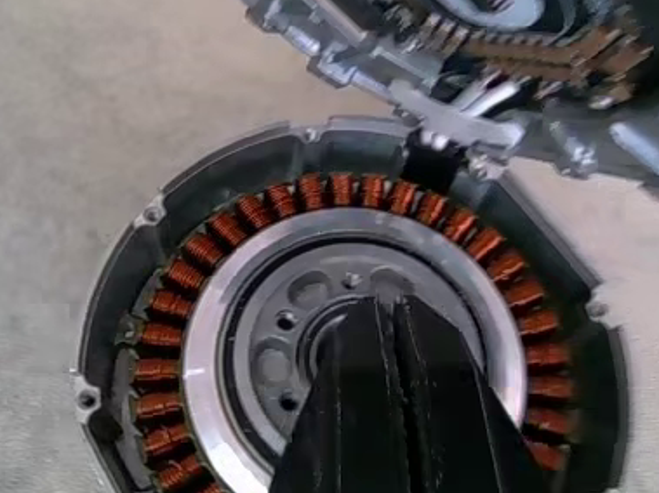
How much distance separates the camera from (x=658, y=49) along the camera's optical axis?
0.235 ft

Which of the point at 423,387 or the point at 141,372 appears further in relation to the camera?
the point at 141,372

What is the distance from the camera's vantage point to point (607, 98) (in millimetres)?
85

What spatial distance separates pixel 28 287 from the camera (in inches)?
5.15

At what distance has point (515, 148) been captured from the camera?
0.352ft

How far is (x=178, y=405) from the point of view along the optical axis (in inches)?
4.01

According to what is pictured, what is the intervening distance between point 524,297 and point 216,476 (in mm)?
55

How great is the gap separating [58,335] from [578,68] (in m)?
0.10

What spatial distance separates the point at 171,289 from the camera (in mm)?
111

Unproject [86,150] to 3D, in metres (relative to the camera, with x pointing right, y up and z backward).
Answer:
(-0.052, 0.021, -0.145)

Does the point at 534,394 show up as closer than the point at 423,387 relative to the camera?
No

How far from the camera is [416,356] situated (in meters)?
0.08

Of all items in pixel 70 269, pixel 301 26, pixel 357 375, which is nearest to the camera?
pixel 357 375

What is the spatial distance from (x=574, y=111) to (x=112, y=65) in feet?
0.35

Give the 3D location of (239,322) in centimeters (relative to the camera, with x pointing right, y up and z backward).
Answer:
(-1.4, -1.1, -10.7)

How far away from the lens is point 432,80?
0.333ft

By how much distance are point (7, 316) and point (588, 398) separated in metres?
0.10
